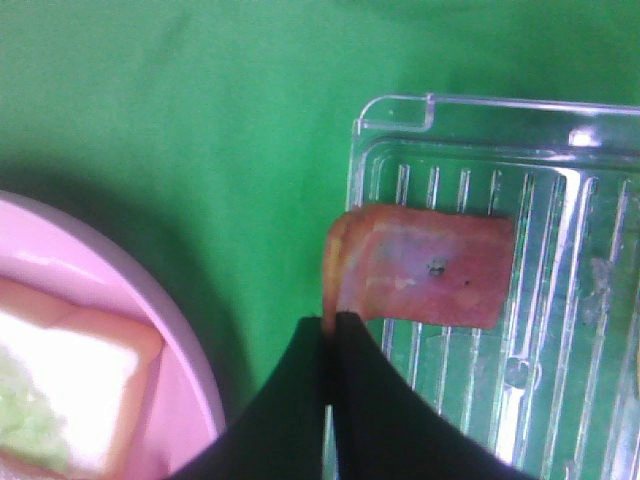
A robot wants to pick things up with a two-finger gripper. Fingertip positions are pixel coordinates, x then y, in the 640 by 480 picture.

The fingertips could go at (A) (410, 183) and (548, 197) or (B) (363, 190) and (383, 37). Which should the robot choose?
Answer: B

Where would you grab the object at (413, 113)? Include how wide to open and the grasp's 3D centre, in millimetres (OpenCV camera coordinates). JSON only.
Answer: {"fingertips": [[402, 168], [412, 67]], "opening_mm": 33, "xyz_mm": [30, -35, 169]}

